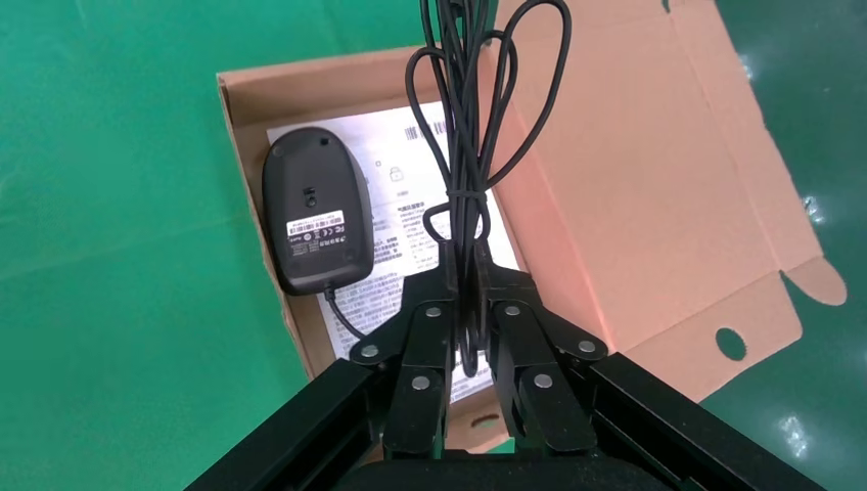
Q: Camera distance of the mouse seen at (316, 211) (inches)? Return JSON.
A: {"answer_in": 10.3}
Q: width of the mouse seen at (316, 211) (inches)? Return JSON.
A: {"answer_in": 2.5}
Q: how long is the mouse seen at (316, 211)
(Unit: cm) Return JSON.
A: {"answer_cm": 10.2}
